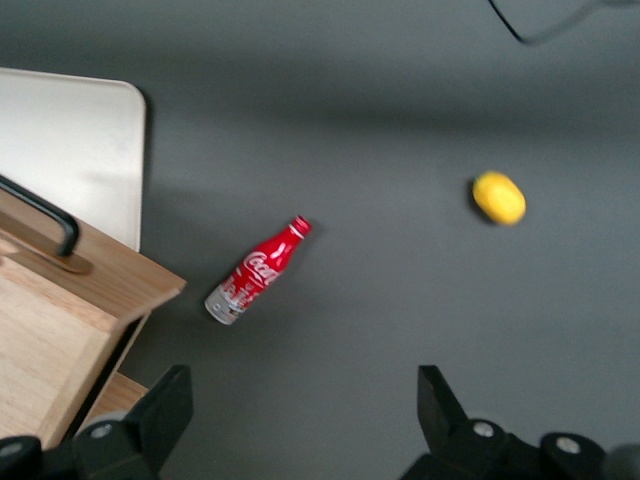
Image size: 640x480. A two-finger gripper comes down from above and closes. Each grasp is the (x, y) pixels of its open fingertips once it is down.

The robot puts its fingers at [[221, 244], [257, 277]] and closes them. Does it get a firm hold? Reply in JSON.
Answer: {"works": false, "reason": "finger_hits_object"}

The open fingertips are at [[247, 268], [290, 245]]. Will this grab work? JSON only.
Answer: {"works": false, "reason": "too_narrow"}

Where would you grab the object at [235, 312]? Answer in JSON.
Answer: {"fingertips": [[244, 250], [279, 284]]}

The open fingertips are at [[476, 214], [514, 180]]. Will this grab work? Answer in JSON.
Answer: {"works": true}

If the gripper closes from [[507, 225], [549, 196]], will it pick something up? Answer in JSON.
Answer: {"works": false, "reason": "slips"}

